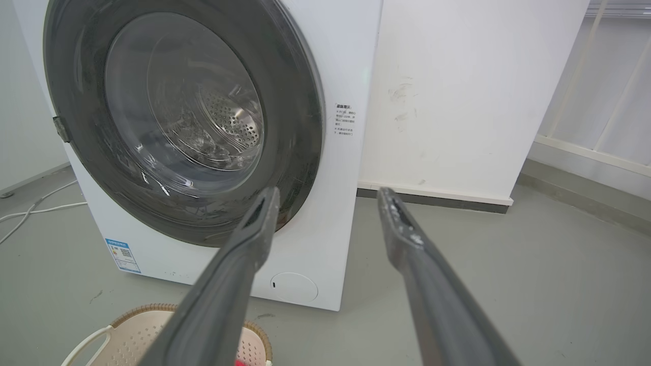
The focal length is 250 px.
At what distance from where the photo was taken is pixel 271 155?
1.334 feet

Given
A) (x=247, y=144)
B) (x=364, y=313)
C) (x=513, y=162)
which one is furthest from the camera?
(x=513, y=162)

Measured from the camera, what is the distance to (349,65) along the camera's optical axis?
0.357 metres

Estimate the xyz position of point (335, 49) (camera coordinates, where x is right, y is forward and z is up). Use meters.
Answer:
(0.016, 0.350, 0.186)

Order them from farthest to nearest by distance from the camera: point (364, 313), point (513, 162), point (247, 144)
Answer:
1. point (513, 162)
2. point (364, 313)
3. point (247, 144)

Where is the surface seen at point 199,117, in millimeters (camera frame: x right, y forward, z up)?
(-241, 483, 124)

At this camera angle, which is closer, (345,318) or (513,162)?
(345,318)

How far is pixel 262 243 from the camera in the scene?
91mm

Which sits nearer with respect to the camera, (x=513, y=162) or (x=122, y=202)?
(x=122, y=202)

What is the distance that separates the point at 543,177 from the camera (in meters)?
1.230

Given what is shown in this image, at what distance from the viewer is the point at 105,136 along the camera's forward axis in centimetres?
46.1

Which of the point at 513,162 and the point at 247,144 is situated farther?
the point at 513,162

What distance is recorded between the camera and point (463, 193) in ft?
3.425

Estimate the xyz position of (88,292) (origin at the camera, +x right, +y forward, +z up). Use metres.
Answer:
(-0.644, 0.659, -0.306)

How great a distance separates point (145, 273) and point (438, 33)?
1161mm

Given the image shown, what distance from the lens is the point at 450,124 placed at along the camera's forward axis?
3.086 ft

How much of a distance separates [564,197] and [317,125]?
1.445 metres

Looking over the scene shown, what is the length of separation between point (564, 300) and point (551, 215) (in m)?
0.528

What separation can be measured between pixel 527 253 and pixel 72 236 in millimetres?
1601

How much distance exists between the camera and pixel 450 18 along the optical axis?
799 mm

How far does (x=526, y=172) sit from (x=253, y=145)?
142.2cm

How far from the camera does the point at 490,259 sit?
0.835 metres

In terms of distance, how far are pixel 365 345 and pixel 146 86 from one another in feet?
2.352
